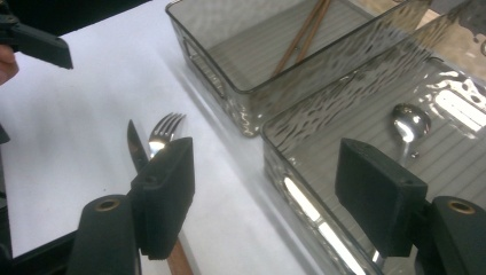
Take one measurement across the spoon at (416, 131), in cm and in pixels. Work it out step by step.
Actual size ≈ 2.8 cm
Edges: (401, 134), (429, 130)
Size in pixels = √((429 − 401)² + (134 − 130)²) = 28 px
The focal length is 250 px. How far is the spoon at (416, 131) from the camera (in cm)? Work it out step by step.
Distance = focal length × actual size / size in pixels = 250 × 2.8 / 28 = 25.0 cm
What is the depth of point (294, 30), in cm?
34.2
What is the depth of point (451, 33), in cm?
27.1
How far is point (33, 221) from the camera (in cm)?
23.9
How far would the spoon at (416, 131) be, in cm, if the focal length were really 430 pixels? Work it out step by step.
Distance = focal length × actual size / size in pixels = 430 × 2.8 / 28 = 43.0 cm
